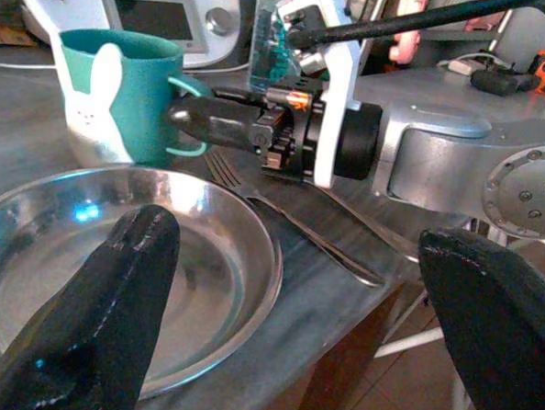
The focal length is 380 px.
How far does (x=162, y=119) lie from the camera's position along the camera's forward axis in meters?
0.246

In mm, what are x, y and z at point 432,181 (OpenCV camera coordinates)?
(87, -13, 201)

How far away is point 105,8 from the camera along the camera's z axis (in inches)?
17.37

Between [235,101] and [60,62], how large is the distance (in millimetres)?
108

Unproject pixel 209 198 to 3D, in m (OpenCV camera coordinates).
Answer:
(-0.040, -0.004, 0.241)

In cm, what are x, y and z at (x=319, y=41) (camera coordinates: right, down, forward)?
(2.1, -7.4, 16.9)

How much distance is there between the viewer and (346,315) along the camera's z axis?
0.708ft

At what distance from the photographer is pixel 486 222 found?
207 mm

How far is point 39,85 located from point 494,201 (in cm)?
44.1

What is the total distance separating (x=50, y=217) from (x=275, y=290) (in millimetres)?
139

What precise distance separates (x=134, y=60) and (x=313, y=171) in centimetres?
12.3

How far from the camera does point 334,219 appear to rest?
0.292 meters

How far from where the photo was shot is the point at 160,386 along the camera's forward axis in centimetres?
14.0

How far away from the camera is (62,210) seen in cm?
22.1

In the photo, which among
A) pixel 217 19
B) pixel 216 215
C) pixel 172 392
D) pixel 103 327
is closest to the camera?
pixel 103 327

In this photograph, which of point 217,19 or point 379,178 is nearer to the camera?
point 379,178

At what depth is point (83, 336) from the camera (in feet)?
0.186

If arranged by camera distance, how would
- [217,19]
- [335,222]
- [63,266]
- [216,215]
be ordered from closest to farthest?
1. [63,266]
2. [216,215]
3. [335,222]
4. [217,19]

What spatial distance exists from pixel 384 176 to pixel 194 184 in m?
0.119

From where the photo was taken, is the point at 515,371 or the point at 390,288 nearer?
the point at 515,371

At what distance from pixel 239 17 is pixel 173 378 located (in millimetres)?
526

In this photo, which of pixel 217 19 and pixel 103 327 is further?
pixel 217 19

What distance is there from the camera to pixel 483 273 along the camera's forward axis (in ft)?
0.241
